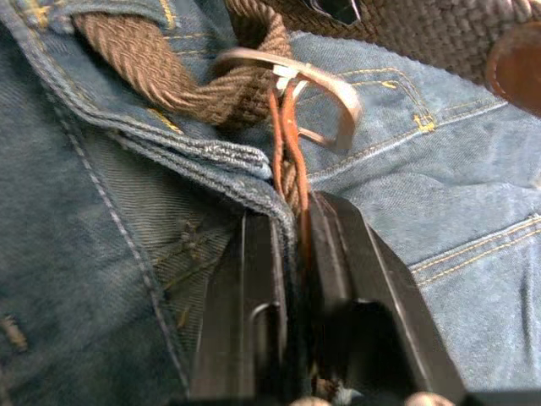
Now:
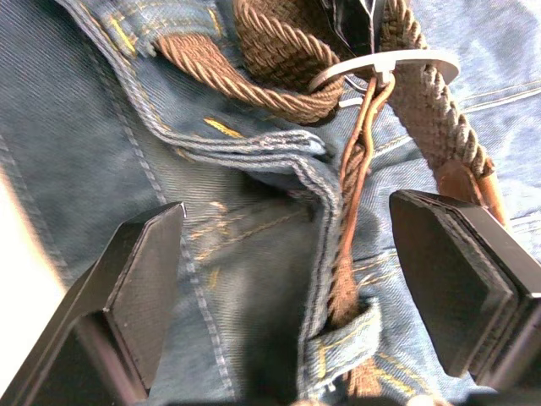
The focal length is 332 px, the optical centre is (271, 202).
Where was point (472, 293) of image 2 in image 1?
on the gripper
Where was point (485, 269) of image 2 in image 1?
on the gripper
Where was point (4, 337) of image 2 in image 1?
out of view
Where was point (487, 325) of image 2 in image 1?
on the gripper
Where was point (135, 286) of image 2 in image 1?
on the gripper
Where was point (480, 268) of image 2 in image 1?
on the gripper
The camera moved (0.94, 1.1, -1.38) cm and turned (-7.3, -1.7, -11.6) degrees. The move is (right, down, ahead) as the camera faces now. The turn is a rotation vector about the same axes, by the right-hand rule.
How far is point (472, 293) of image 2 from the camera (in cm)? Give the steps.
Match in image 1: it moves with the camera, so can't triangulate
Depth: about 6.4 cm
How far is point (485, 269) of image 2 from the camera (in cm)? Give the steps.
Match in image 1: it moves with the camera, so can't triangulate
Depth: about 6.2 cm
